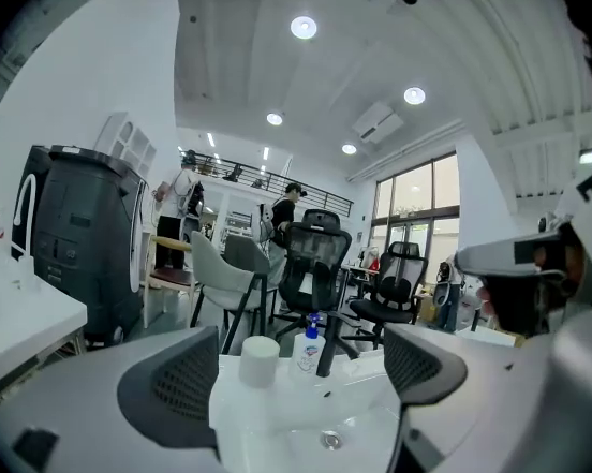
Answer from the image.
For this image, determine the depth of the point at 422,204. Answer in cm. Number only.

396.6

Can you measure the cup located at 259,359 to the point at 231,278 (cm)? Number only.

55.8

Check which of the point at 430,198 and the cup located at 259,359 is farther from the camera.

point at 430,198

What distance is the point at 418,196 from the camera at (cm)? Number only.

412.3

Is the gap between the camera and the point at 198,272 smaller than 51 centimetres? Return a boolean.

False

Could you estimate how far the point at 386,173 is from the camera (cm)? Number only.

543.5

